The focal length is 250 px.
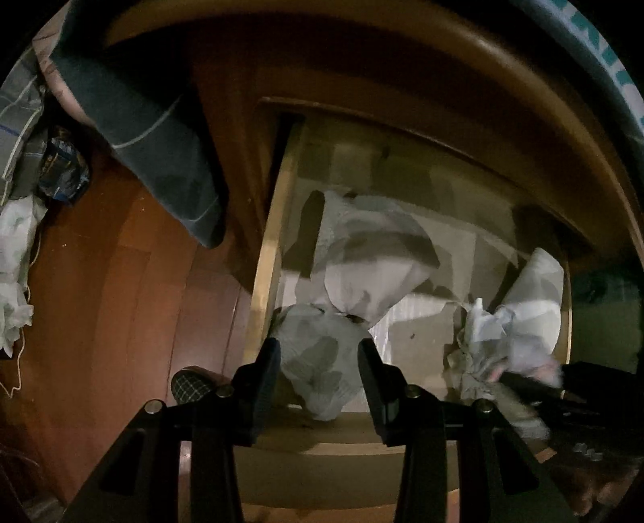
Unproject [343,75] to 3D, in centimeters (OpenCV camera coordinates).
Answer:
(1.0, -8.1, 7.4)

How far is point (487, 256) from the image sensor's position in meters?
0.246

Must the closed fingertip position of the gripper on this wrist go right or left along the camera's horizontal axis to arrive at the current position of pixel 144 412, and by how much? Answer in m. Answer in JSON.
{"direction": "left", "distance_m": 0.057}

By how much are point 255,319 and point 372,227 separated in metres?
0.099

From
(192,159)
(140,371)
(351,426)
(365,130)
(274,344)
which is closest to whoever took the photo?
(274,344)

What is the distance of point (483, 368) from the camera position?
182mm

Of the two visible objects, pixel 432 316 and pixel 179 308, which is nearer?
pixel 432 316

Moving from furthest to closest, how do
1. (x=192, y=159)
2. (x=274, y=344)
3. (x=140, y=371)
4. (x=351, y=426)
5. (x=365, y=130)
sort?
(x=140, y=371) → (x=365, y=130) → (x=351, y=426) → (x=192, y=159) → (x=274, y=344)

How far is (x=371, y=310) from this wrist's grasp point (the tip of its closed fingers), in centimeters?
4.2

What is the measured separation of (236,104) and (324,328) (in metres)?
0.138

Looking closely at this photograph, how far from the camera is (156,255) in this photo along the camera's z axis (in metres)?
0.456

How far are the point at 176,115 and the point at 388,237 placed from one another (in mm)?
152

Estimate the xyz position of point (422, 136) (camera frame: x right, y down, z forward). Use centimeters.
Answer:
(5.3, -7.1, 10.3)

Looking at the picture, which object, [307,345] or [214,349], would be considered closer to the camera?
[307,345]

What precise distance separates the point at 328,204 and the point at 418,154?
0.396ft

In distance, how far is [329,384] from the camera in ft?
0.494

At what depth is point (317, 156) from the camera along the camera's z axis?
23.6cm

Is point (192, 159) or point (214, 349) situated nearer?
point (192, 159)

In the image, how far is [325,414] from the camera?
0.157 meters

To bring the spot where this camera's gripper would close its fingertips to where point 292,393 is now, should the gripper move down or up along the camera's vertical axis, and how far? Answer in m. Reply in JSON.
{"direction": "down", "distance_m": 0.063}

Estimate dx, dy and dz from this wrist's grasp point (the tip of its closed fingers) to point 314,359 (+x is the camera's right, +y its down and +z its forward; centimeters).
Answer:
(-0.2, 1.7, 1.9)

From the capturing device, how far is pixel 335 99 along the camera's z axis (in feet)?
0.292

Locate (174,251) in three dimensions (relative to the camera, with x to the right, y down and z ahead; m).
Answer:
(-0.306, -0.055, 0.463)

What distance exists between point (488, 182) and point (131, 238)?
68.9cm

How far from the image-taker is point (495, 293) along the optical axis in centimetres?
23.8

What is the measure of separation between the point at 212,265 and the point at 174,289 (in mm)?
99

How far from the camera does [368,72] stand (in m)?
0.071
